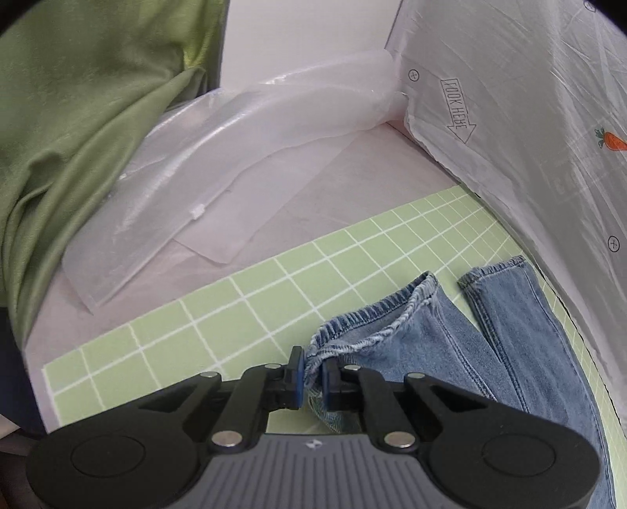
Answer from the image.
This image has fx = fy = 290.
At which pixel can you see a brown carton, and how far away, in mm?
no brown carton visible
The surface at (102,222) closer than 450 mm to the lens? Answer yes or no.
yes
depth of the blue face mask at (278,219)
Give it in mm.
not found
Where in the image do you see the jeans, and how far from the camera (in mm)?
(450,345), 264 mm
